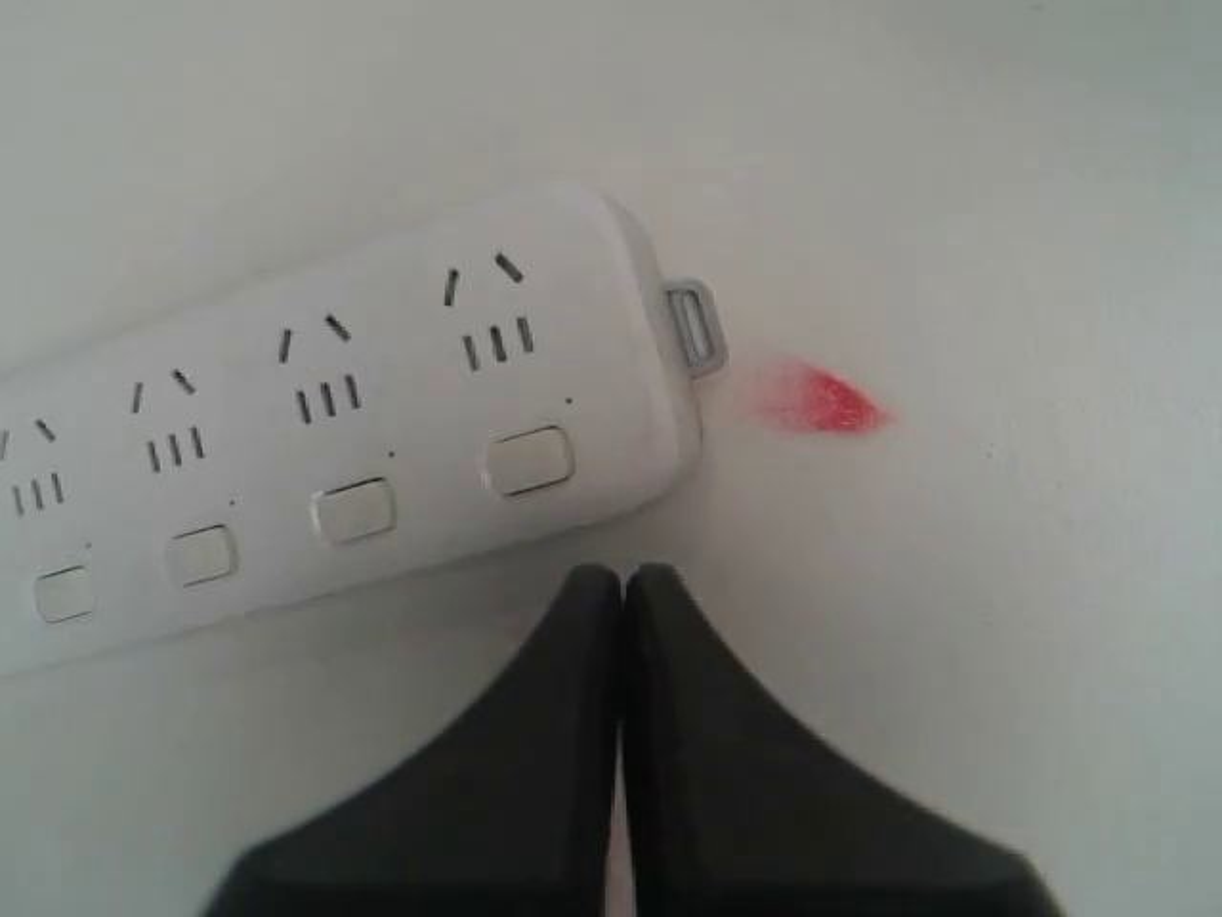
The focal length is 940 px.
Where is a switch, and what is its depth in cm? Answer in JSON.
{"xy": [524, 463], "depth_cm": 19.2}
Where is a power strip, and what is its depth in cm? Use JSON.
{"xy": [464, 386], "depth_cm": 19.6}
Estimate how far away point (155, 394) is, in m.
0.219
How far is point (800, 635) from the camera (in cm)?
20.4
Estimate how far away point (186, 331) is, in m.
0.217
